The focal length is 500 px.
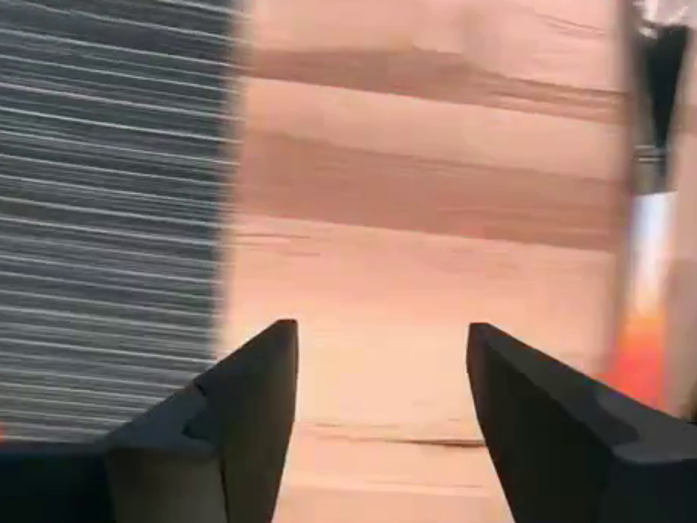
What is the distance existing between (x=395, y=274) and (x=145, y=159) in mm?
93

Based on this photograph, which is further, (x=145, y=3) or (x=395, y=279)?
(x=395, y=279)

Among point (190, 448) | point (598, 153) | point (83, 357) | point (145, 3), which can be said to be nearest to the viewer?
point (190, 448)

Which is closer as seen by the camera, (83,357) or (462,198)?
(462,198)

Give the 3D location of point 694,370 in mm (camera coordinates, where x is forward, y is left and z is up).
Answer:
(208, -145, -46)

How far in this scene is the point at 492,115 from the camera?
6.16 inches

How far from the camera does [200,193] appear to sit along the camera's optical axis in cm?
16.3

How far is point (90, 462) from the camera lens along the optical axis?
3.4cm

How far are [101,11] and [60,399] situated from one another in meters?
0.149

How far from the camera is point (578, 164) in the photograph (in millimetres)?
166

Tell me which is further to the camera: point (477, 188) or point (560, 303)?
point (560, 303)

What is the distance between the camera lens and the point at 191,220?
16.7 centimetres

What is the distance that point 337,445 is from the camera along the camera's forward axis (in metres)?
0.219

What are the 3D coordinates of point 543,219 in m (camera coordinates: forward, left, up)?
(0.174, -0.068, 0.015)

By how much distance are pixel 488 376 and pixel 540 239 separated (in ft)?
0.322

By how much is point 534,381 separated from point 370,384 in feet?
0.433

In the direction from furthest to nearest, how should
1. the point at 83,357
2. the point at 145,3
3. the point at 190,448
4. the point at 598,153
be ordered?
the point at 83,357 → the point at 598,153 → the point at 145,3 → the point at 190,448

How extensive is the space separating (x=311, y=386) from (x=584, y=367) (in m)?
0.113

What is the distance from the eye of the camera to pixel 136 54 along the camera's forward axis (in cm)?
14.2

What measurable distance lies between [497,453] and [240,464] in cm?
5.1

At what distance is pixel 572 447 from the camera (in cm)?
6.8

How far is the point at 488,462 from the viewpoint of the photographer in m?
0.229

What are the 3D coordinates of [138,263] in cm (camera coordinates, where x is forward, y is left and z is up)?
(17.3, 7.4, -0.1)
